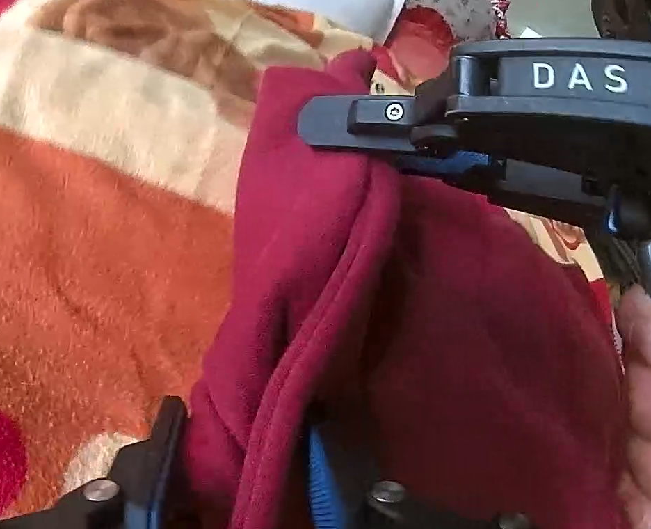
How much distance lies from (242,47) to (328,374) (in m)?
0.277

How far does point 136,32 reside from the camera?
0.229 metres

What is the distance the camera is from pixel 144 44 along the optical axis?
0.231 m

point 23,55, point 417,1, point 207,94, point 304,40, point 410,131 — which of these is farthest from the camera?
point 417,1

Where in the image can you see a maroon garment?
(489, 344)

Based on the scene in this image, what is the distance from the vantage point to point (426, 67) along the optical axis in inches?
31.68

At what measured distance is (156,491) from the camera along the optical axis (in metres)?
0.072

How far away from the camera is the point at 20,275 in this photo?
11.7cm

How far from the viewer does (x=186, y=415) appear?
0.347 ft

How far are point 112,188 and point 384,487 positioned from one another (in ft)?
0.450

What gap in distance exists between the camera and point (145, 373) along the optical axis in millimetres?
131

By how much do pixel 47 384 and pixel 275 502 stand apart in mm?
80

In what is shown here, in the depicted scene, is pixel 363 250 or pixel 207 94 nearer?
pixel 363 250

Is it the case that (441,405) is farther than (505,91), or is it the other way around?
(441,405)

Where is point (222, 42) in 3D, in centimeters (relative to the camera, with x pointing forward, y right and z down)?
(27.9, -6.8, -16.5)

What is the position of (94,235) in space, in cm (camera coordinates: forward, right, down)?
(13.8, -8.2, -1.2)

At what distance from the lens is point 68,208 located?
0.443 ft

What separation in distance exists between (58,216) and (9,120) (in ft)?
0.157
